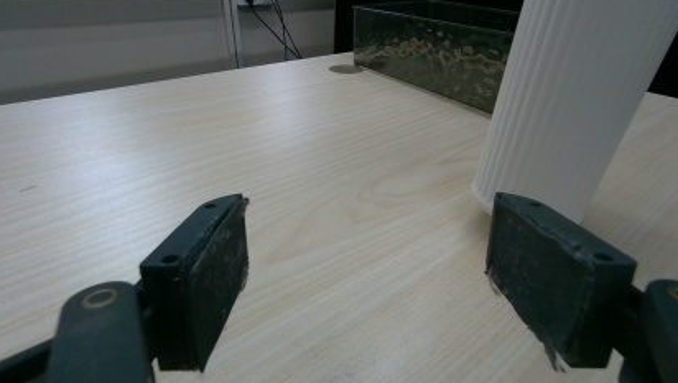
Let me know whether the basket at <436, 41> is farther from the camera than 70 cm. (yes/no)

no

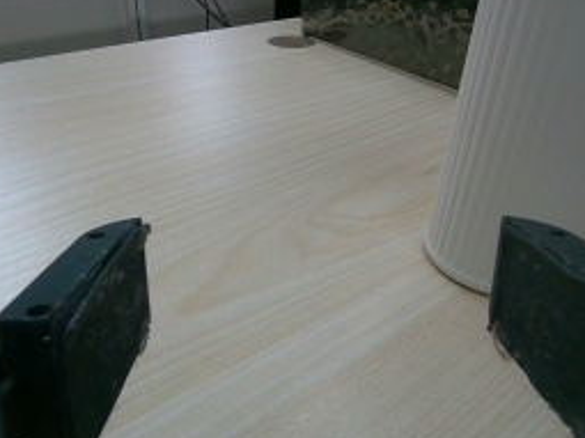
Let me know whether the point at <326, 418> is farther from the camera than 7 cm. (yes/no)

yes

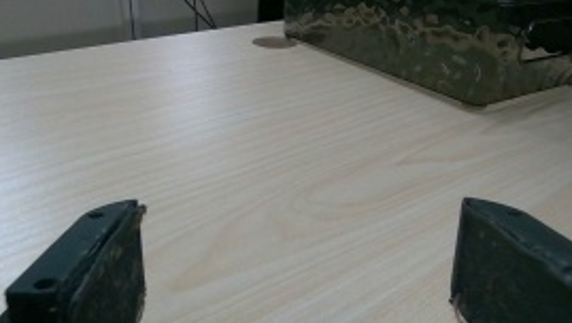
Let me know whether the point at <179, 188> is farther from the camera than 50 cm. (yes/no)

no

